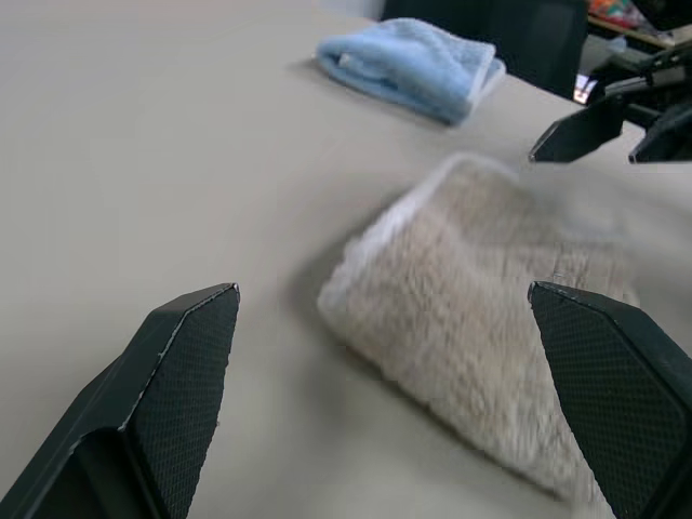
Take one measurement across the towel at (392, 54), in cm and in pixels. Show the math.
True size ~ 15.3 cm
Edges: (339, 35), (489, 91)
Apparent size = sqrt((489 - 339)**2 + (91 - 35)**2) = 160 px
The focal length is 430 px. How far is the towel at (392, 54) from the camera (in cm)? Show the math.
Depth = focal length * true size / apparent size = 430 * 15.3 / 160 = 41.1 cm
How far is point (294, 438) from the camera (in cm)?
13.1
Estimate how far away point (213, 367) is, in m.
0.09
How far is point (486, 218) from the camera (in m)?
0.22
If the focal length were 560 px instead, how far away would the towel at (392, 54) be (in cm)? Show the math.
Depth = focal length * true size / apparent size = 560 * 15.3 / 160 = 53.5 cm
